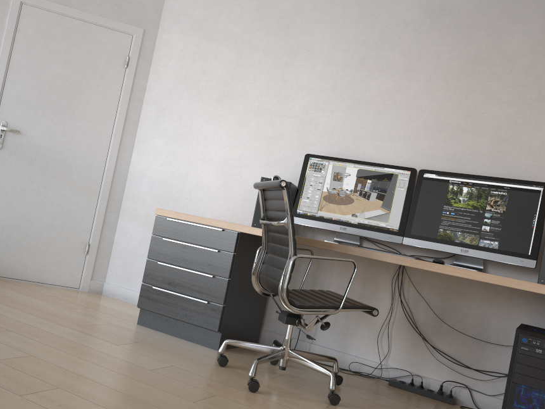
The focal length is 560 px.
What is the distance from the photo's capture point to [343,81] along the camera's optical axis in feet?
12.3

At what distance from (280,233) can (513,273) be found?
53.2 inches

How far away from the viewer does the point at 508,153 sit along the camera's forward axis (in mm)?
3226

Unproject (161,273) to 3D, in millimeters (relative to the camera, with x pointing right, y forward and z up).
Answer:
(-686, 3468, -426)

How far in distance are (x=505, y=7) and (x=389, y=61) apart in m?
0.73

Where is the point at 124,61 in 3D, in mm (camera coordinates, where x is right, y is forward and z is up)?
(-1175, 4460, 1137)

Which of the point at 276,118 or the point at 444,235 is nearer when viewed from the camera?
the point at 444,235

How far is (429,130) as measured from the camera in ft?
11.3

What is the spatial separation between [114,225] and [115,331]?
1382mm

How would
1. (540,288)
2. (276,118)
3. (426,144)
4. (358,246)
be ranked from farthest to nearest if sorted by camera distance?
1. (276,118)
2. (426,144)
3. (358,246)
4. (540,288)

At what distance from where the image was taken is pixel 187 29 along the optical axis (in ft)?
14.5

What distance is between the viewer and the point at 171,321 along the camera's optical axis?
3.44m

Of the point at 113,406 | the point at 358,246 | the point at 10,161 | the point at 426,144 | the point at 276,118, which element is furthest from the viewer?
the point at 10,161

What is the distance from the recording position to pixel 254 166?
3966 mm

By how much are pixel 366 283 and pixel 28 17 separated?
317 cm

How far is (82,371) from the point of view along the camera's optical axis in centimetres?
237

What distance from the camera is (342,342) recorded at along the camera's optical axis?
3.51 meters

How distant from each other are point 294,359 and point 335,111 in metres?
1.71

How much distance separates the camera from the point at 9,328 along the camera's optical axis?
282 cm

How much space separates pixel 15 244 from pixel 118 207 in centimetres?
81

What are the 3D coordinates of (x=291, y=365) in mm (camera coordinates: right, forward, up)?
(111, 3273, -943)

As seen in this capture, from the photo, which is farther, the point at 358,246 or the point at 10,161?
the point at 10,161

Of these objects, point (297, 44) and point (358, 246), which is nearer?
point (358, 246)
